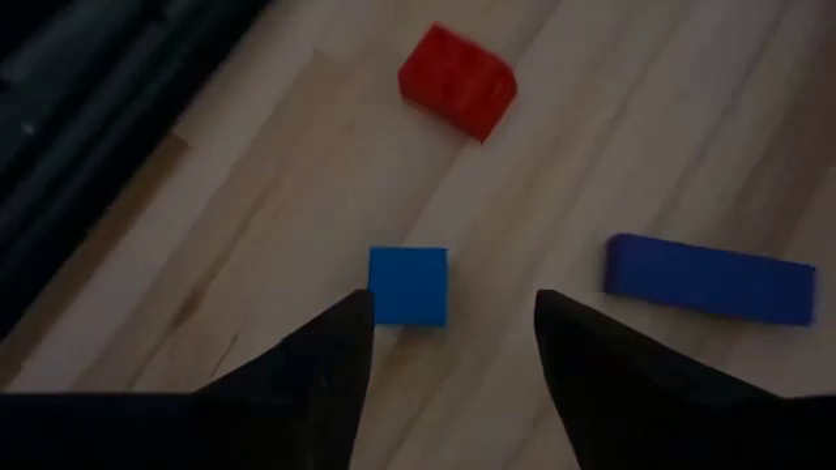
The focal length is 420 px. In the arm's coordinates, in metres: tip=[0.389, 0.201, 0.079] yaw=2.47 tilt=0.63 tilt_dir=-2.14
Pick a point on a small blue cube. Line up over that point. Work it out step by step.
Small blue cube: at (408, 285)
Where the gripper would land: (457, 330)
Offset right in the image ≈ -0.018 m
Offset up in the image ≈ 0.013 m
Image right, in the arm's axes = (cos(yaw), sin(yaw)) = (cos(2.47), sin(2.47)) = (-0.783, 0.622)
Image up, in the arm's axes = (-sin(yaw), cos(yaw)) = (-0.622, -0.783)
Move = offset right × image right + offset up × image up = -0.018 × (-0.783, 0.622) + 0.013 × (-0.622, -0.783) = (0.006, -0.021) m
Target = tip + move = (0.389, 0.201) + (0.006, -0.021) = (0.395, 0.180) m
Length of the move = √(0.006² + (-0.021)²) = 0.022 m
Already lined up (within 0.02 m)? 0.022 ≥ 0.02, so no
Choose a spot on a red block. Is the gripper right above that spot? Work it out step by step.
Red block: at (457, 78)
Where the gripper would land: (457, 330)
Offset right in the image ≈ 0.001 m
Offset up in the image ≈ 0.104 m
Image right, in the arm's axes = (cos(yaw), sin(yaw)) = (cos(2.47), sin(2.47)) = (-0.783, 0.622)
Image up, in the arm's axes = (-sin(yaw), cos(yaw)) = (-0.622, -0.783)
Move = offset right × image right + offset up × image up = 0.001 × (-0.783, 0.622) + 0.104 × (-0.622, -0.783) = (-0.065, -0.081) m
Target = tip + move = (0.389, 0.201) + (-0.065, -0.081) = (0.324, 0.120) m
Length of the move = √((-0.065)² + (-0.081)²) = 0.104 m
Lined up (within 0.02 m)? 0.104 ≥ 0.02, so no
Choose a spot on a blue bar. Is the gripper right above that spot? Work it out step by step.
Blue bar: at (709, 278)
Where the gripper would land: (457, 330)
Offset right in the image ≈ 0.097 m
Offset up in the image ≈ 0.018 m
Image right, in the arm's axes = (cos(yaw), sin(yaw)) = (cos(2.47), sin(2.47)) = (-0.783, 0.622)
Image up, in the arm's axes = (-sin(yaw), cos(yaw)) = (-0.622, -0.783)
Move = offset right × image right + offset up × image up = 0.097 × (-0.783, 0.622) + 0.018 × (-0.622, -0.783) = (-0.087, 0.046) m
Target = tip + move = (0.389, 0.201) + (-0.087, 0.046) = (0.302, 0.247) m
Length of the move = √((-0.087)² + 0.046²) = 0.098 m
Lined up (within 0.02 m)? 0.098 ≥ 0.02, so no
